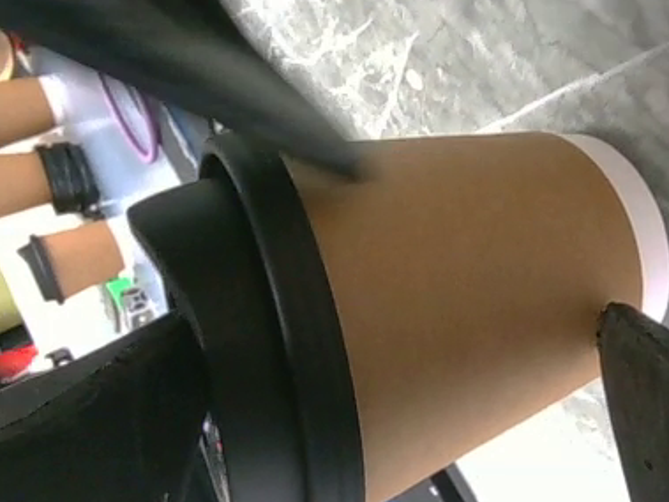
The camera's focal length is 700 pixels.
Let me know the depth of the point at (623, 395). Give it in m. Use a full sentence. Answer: From the lens, the point at (623, 395) is about 0.125 m away.
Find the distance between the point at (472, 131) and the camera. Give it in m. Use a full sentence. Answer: Relative to the camera, the point at (472, 131) sits at a depth of 0.216 m.
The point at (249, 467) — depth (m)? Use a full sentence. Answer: Along the camera's viewing axis, the point at (249, 467) is 0.114 m out.
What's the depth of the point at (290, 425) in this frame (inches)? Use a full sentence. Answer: From the viewpoint of this photo, the point at (290, 425) is 4.4 in away.
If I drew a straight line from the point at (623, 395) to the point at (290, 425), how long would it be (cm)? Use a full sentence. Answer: distance from the point at (623, 395) to the point at (290, 425) is roughly 6.2 cm
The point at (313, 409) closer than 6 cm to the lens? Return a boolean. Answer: false
